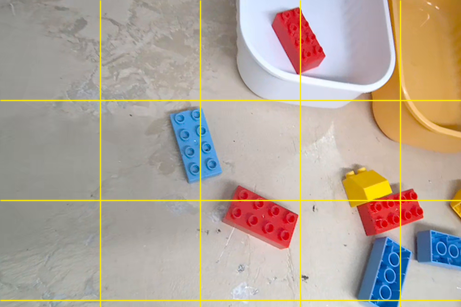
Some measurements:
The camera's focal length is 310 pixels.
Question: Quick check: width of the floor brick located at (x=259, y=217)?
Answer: Around 34 millimetres.

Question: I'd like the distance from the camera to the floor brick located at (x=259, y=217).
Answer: Around 281 millimetres.

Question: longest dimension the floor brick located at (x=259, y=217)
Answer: Around 63 millimetres.

